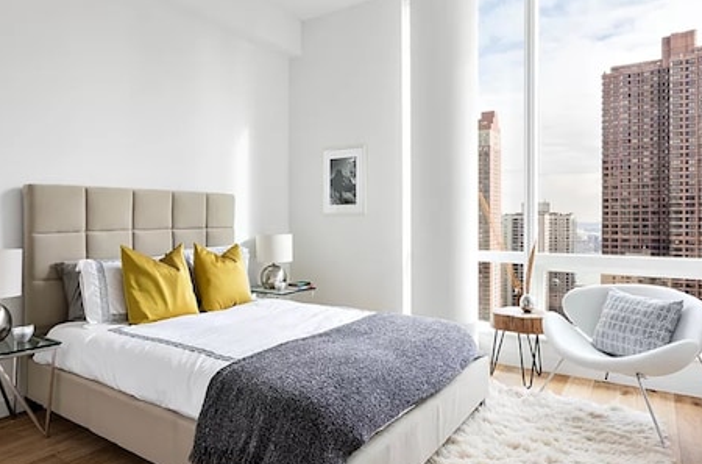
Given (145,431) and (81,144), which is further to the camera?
(81,144)

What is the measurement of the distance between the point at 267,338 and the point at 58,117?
198 cm

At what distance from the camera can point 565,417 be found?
9.55 feet

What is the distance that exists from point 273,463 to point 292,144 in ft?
12.1

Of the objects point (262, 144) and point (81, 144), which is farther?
point (262, 144)

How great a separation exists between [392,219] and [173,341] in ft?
8.12

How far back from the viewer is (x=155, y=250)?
11.7 ft

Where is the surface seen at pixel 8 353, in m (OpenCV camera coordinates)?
(-1.65, 0.59, 2.31)

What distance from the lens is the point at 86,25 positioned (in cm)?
319

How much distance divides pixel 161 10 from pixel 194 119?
833mm

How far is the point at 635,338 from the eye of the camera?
297cm

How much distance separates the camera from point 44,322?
289cm

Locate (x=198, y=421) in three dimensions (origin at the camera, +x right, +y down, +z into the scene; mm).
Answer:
(-597, 736, 1922)

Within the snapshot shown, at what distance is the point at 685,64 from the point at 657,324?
1866 millimetres

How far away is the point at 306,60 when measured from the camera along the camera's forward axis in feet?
15.9

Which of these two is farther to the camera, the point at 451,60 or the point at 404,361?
the point at 451,60

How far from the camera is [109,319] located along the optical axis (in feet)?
9.42

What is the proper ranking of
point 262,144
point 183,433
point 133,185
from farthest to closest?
point 262,144 > point 133,185 > point 183,433

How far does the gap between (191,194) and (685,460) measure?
3.44m

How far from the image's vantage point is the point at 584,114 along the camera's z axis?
3.90m

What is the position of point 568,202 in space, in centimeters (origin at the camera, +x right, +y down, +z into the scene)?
(165, -23, 394)

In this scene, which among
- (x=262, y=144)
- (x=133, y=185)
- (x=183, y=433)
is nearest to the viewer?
(x=183, y=433)

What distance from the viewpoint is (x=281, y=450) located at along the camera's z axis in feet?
5.51
